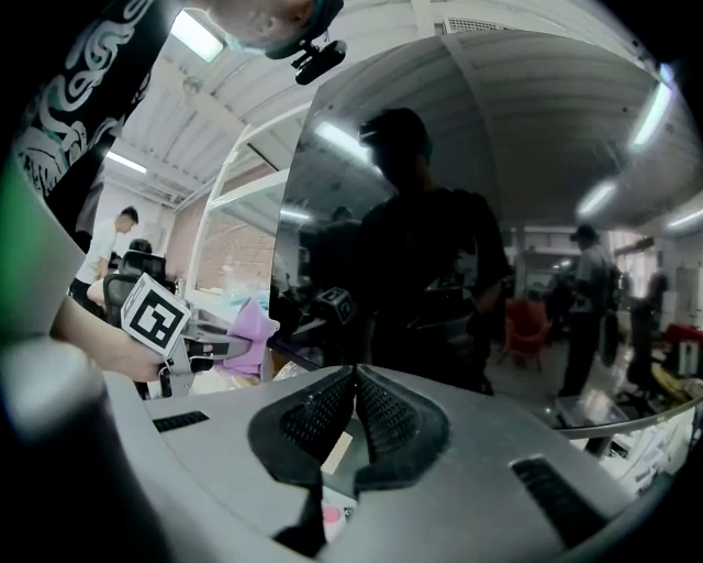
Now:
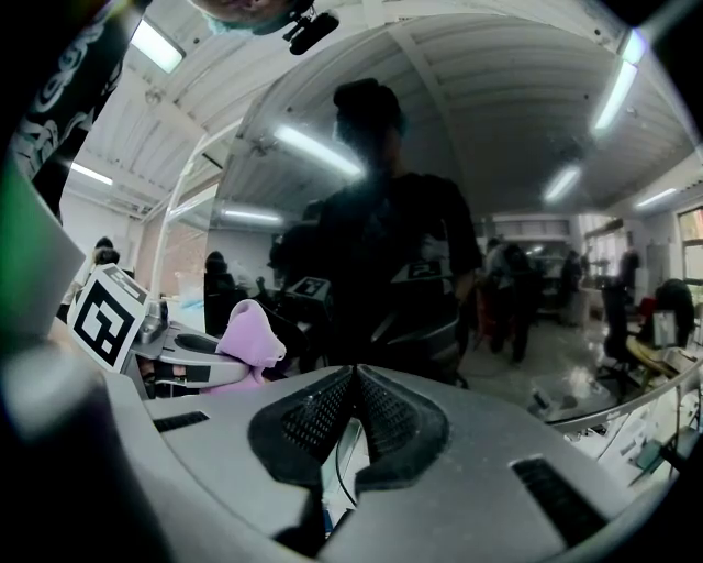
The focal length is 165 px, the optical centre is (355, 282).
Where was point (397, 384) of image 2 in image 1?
on the gripper
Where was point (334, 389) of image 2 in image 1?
on the gripper
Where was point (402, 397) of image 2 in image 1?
on the gripper
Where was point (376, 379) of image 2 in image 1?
on the gripper
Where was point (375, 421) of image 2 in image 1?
on the gripper
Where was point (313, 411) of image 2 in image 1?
on the gripper
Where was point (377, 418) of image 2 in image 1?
on the gripper
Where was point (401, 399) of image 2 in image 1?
on the gripper
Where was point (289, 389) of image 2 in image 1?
on the gripper
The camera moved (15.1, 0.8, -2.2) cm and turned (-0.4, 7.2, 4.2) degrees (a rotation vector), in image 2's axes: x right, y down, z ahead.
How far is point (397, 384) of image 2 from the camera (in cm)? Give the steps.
In image 1: it moves with the camera, so can't triangulate
Depth by eye ≈ 7.6 cm
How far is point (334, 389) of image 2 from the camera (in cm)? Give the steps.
In image 1: it moves with the camera, so can't triangulate
Depth by eye ≈ 8.4 cm
